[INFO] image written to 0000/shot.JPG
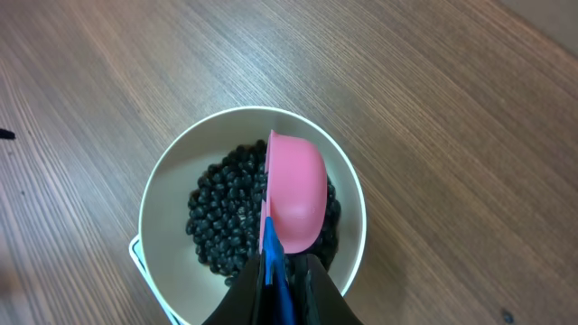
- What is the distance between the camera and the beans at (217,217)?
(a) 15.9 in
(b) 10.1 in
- (b) 10.1 in
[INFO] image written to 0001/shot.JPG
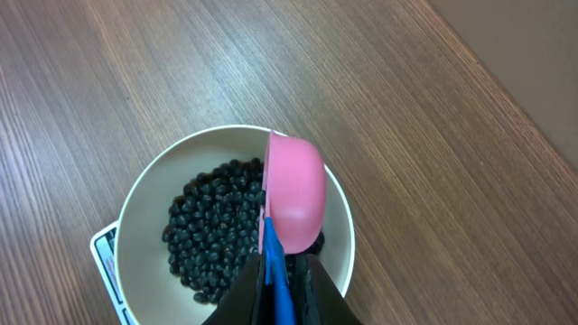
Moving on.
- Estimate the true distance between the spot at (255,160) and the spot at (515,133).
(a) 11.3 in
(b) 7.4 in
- (a) 11.3 in
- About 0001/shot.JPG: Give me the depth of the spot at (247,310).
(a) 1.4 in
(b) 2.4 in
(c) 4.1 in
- (b) 2.4 in
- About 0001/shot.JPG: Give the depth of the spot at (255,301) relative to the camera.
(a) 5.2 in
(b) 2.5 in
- (b) 2.5 in
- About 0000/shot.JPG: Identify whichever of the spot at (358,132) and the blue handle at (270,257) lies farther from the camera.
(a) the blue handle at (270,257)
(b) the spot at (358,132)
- (b) the spot at (358,132)
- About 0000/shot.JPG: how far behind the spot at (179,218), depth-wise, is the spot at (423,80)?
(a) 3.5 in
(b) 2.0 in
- (b) 2.0 in
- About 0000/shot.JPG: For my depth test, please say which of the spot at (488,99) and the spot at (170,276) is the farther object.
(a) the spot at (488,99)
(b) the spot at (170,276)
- (a) the spot at (488,99)
